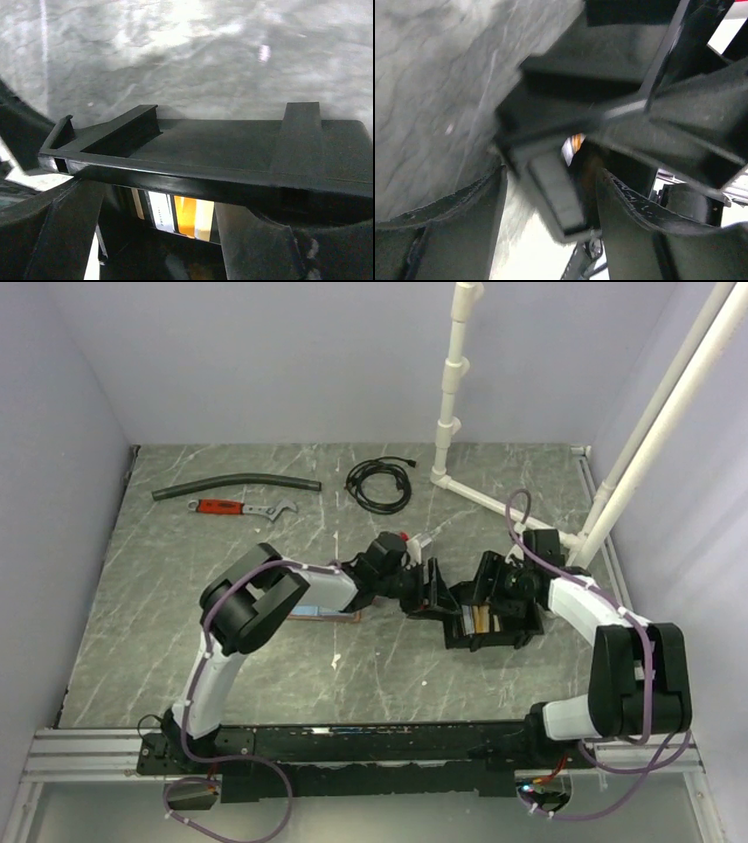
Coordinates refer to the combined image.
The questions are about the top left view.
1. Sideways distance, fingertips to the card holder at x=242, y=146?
4.0cm to the right
